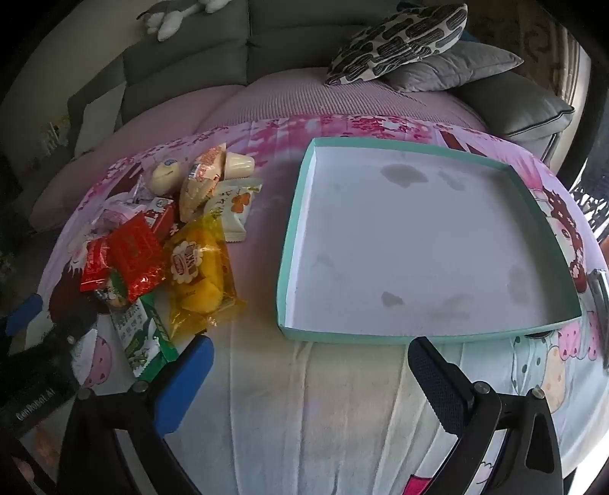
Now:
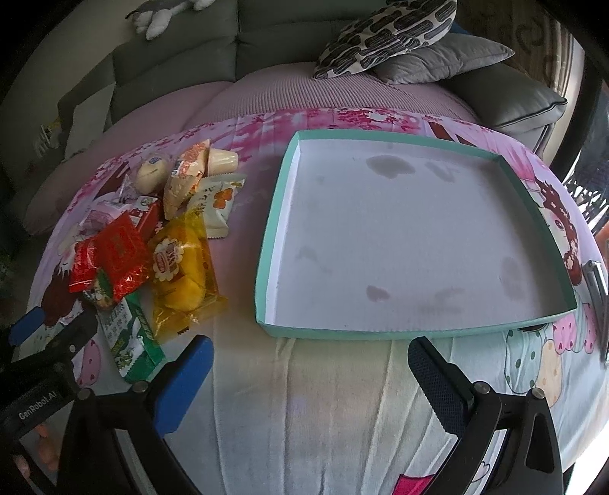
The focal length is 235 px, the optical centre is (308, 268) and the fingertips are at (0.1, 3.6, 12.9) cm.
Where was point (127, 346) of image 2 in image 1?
[143, 346]
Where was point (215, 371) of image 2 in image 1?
[232, 373]
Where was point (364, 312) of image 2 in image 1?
[378, 317]
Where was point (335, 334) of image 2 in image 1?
[351, 338]
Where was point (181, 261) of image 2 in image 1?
[200, 264]
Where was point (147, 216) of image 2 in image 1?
[162, 218]
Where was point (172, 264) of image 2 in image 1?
[191, 267]
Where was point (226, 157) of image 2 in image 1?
[243, 162]
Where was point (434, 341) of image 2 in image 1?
[444, 346]
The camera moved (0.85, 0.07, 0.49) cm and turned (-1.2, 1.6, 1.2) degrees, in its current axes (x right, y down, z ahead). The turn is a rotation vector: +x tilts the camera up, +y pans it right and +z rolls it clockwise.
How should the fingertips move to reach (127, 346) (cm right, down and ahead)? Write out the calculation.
Same point in image 1: (143, 346)
Lens distortion: too large to triangulate
Depth ≈ 14.0 cm
Right of the camera ≈ -14.6 cm
Down from the camera ≈ 6.3 cm
Offset = (right, down, depth) - fingertips = (-14.6, 6.3, 14.0) - (0.1, 3.6, 12.9) = (-14.7, 2.7, 1.1) cm
Would closing now pinch that exact spot? no
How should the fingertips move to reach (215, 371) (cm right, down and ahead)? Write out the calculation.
Same point in image 1: (232, 373)
Lens distortion: too large to triangulate
Depth ≈ 15.2 cm
Right of the camera ≈ -6.9 cm
Down from the camera ≈ 7.6 cm
Offset = (right, down, depth) - fingertips = (-6.9, 7.6, 15.2) - (0.1, 3.6, 12.9) = (-7.0, 4.0, 2.3) cm
Would closing now pinch that exact spot? no
